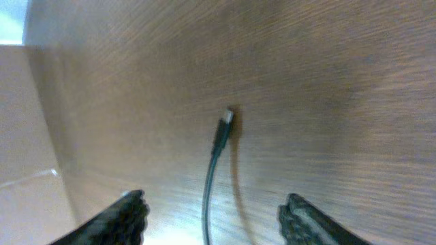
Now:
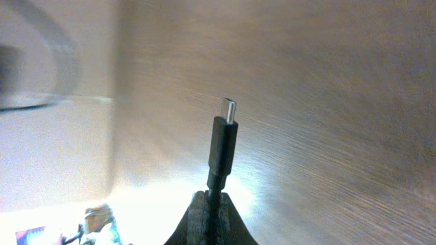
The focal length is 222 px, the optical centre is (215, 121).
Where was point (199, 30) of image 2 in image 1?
[120, 58]
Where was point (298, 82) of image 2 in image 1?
[200, 67]
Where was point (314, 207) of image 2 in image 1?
[248, 167]
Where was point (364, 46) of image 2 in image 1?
[229, 19]
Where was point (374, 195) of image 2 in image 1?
[279, 132]
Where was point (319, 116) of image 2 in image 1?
[223, 87]
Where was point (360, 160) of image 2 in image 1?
[260, 108]
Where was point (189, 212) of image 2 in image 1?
on the gripper
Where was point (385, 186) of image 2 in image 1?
[283, 120]
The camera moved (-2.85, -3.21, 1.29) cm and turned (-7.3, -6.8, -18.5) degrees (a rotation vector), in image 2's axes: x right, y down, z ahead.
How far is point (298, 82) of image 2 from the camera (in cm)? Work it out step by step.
Same point in image 1: (200, 67)
Lens distortion: small
With the camera's turn undone = (200, 67) rotated by (7.3, 6.8, 18.5) degrees = (249, 38)
Disparity in x = 249 - 298 = -49 px
Pixels from centre = 249 - 215 = 34 px
Depth = (focal length · move right - pixels from centre · move ahead) / disparity = (222 · (-2.85) - 34 · 1.29) / (-49) = (-632.7 - 43.86) / (-49) = -676.56 / (-49) = 13.8 cm
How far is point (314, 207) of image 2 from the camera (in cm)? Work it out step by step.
Same point in image 1: (248, 167)
Lens distortion: small
With the camera's turn undone = (248, 167) rotated by (7.3, 6.8, 18.5) degrees = (262, 151)
Disparity in y = 151 - 207 = -56 px
Pixels from centre = 151 - 121 = 30 px
Depth = (focal length · move down - pixels from centre · move ahead) / disparity = (222 · (-3.21) - 30 · 1.29) / (-56) = (-712.62 - 38.7) / (-56) = -751.32 / (-56) = 13.4 cm
